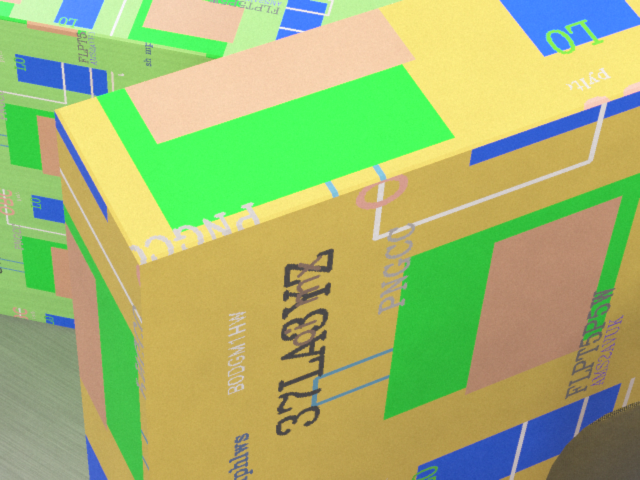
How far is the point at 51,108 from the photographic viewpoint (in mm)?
664

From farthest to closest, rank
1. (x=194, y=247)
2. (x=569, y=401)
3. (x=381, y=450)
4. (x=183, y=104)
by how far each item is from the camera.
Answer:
(x=569, y=401)
(x=381, y=450)
(x=183, y=104)
(x=194, y=247)

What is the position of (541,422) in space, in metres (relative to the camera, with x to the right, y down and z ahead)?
(0.072, 0.059, 0.580)

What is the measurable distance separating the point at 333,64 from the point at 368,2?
0.188 meters

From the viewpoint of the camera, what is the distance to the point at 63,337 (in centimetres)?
76.8

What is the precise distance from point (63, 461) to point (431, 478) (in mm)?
210

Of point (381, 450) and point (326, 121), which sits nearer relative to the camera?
point (326, 121)

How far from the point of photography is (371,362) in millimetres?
502

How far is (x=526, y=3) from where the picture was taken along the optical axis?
1.580 ft

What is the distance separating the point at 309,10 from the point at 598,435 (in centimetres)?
24.3

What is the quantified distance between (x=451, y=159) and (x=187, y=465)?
119 mm

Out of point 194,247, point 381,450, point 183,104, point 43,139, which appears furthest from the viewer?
point 43,139

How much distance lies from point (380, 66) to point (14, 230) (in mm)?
299

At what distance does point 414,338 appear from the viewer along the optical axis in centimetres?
50.3

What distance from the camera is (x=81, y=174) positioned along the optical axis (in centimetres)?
44.5

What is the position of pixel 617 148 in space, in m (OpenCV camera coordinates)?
(0.080, -0.024, 0.479)

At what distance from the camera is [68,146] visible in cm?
44.8

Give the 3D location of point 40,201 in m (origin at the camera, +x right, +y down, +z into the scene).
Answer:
(-0.110, -0.015, 0.708)

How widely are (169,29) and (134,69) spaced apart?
0.065ft

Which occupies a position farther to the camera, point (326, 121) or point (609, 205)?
point (609, 205)

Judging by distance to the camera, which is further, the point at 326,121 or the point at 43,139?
the point at 43,139

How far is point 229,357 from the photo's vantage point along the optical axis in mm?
466

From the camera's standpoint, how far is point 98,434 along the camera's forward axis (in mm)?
543
